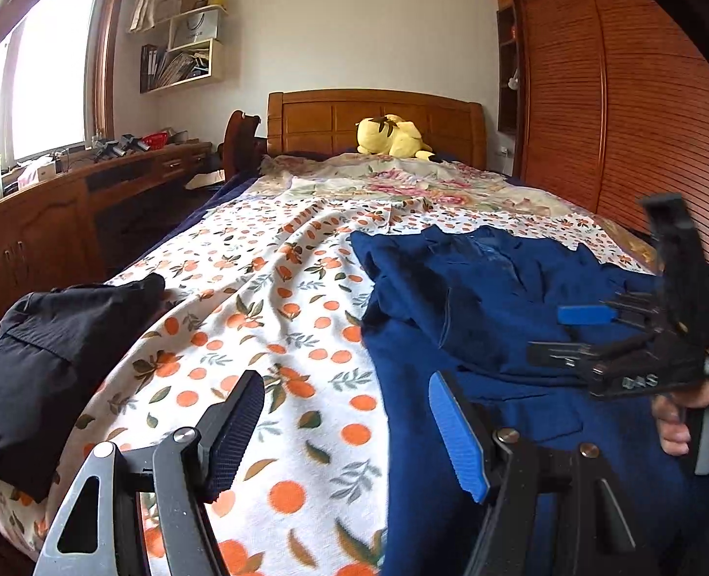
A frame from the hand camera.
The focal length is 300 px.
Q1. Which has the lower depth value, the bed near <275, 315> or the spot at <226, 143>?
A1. the bed near <275, 315>

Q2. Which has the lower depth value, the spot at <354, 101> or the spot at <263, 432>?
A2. the spot at <263, 432>

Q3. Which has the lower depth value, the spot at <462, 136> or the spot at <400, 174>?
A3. the spot at <400, 174>

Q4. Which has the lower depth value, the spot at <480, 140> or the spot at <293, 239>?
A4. the spot at <293, 239>

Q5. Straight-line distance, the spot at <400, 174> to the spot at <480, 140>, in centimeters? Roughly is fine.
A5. 93 cm

